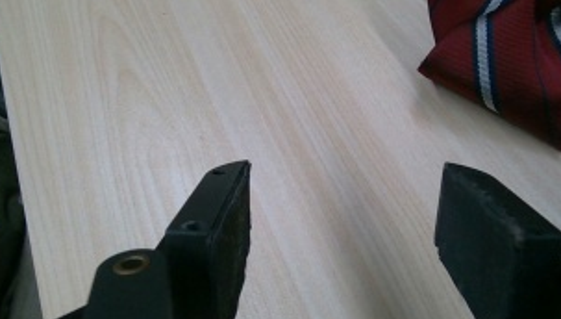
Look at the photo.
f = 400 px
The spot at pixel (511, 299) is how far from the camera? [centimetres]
approximately 7 cm
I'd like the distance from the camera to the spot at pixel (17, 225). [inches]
approximately 11 in
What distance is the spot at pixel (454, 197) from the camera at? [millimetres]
approximately 89 mm
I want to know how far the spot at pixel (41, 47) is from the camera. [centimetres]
approximately 24 cm
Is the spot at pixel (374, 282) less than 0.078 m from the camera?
no
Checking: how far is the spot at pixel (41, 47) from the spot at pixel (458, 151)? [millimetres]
approximately 233 mm
